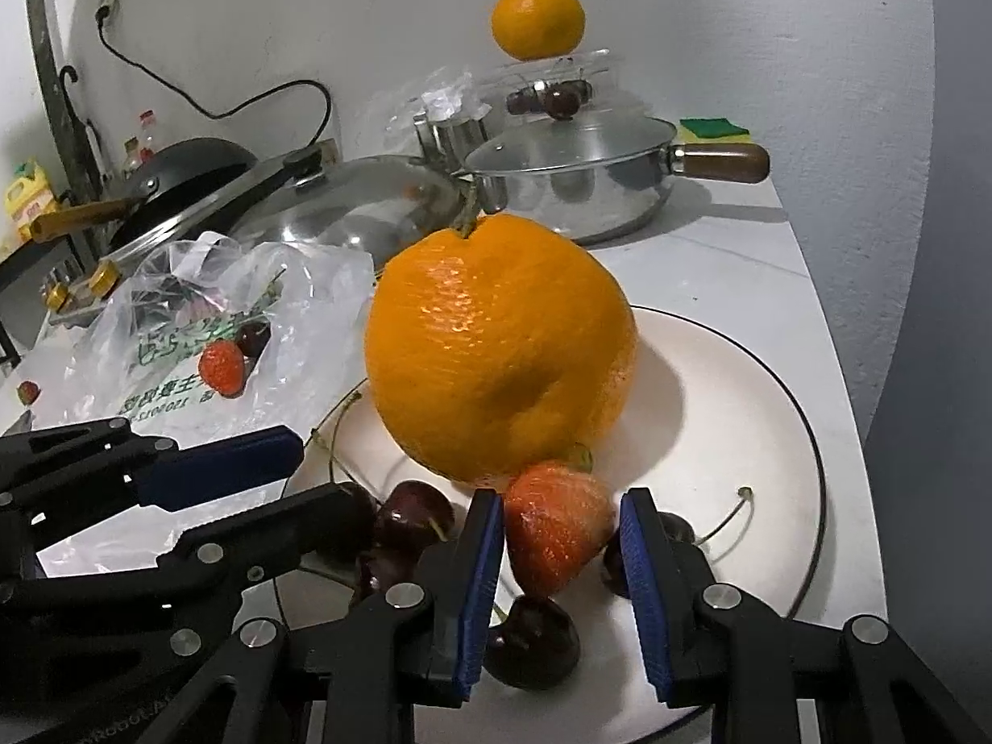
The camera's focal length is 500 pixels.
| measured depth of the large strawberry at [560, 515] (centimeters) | 11.4 |
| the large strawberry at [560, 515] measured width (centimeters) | 3.0 |
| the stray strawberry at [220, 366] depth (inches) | 10.5 |
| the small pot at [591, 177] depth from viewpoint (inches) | 11.9 |
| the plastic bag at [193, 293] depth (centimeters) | 33.0 |
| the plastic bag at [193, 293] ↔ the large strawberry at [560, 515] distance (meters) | 0.388 |
